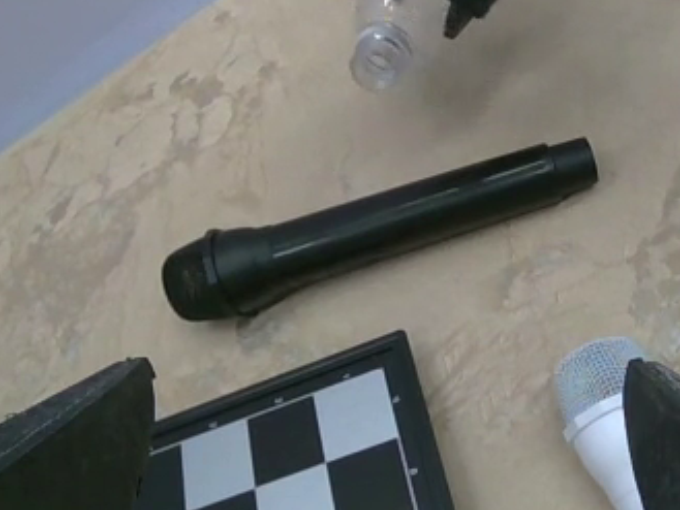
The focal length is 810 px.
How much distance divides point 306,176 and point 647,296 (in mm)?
216

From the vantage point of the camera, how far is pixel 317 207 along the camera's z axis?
1.558 ft

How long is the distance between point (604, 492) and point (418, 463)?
0.263 ft

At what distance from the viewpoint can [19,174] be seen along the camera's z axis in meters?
0.597

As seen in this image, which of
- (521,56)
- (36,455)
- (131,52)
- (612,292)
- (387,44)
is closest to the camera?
(36,455)

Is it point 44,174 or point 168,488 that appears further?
point 44,174

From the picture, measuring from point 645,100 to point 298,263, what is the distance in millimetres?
208

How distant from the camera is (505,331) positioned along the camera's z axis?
15.29 inches

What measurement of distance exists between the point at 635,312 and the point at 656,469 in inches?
10.12

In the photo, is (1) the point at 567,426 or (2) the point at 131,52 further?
(2) the point at 131,52

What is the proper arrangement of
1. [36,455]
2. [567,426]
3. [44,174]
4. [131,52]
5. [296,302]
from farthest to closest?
1. [131,52]
2. [44,174]
3. [296,302]
4. [567,426]
5. [36,455]

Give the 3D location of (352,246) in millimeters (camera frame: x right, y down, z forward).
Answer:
(7, -4, 417)

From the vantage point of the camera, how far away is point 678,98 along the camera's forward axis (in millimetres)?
417

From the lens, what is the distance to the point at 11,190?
0.591 meters

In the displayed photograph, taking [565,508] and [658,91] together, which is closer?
[565,508]

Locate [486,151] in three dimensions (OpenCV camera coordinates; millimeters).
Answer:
(83, -58, 449)

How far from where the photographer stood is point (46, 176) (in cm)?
58.5

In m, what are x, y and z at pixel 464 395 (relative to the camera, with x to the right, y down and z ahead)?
(0.059, 0.067, 0.379)

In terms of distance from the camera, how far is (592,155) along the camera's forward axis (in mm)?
395

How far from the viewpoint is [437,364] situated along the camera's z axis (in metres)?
0.393

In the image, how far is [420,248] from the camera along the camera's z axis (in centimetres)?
42.5

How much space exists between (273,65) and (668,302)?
12.43 inches

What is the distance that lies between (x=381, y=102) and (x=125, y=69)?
22.3 centimetres
